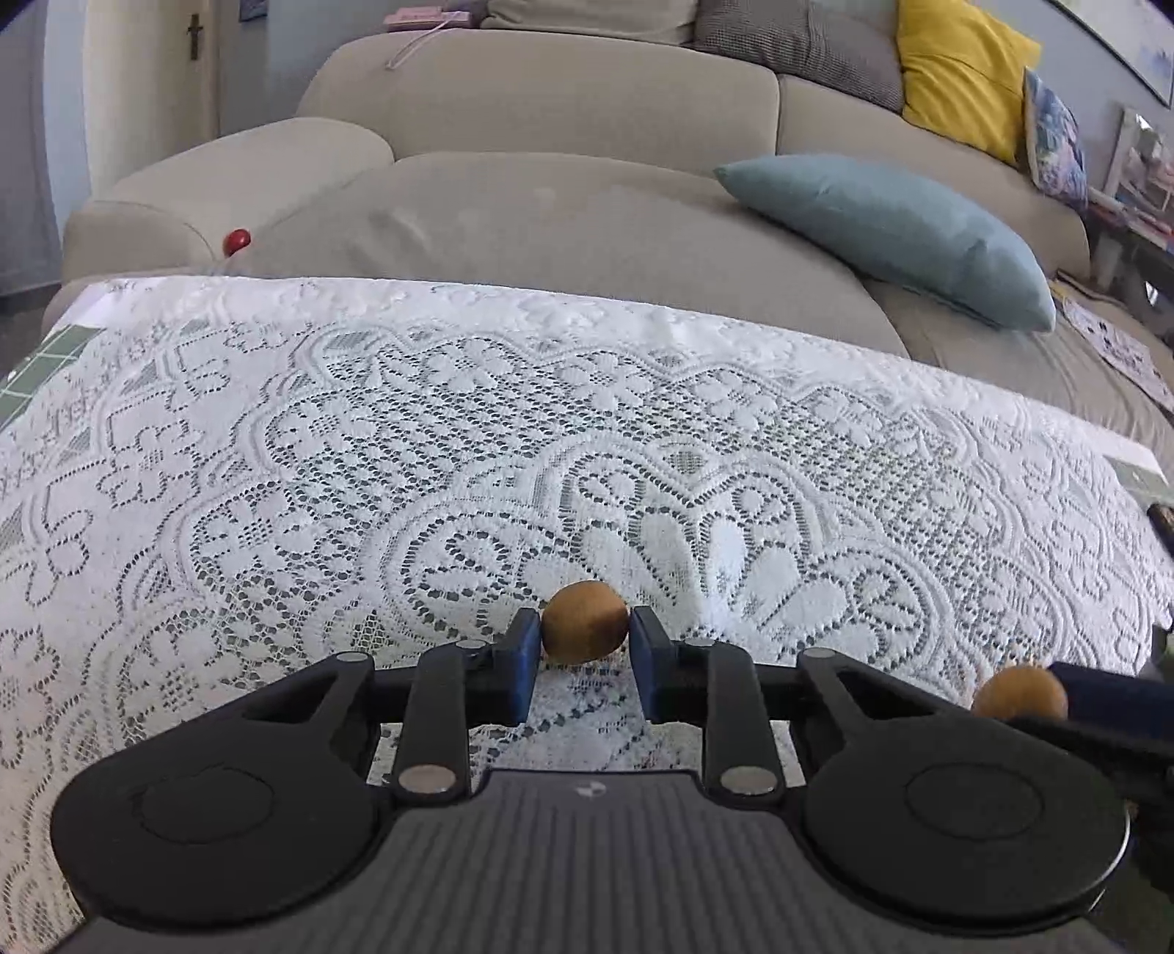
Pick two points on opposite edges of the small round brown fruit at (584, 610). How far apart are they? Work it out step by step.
Real size: about 2.4 cm
Opposite edges: (582, 581), (589, 661)
Apparent size = sqrt((589 - 582)^2 + (661 - 581)^2) = 80 px
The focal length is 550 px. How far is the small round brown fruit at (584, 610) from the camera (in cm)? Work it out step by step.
Distance = focal length * real size / apparent size = 550 * 2.4 / 80 = 16.5 cm
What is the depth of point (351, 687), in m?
0.083
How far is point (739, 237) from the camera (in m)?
0.532
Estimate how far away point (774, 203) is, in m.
0.561
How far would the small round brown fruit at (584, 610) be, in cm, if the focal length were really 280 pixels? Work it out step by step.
Distance = focal length * real size / apparent size = 280 * 2.4 / 80 = 8.4 cm
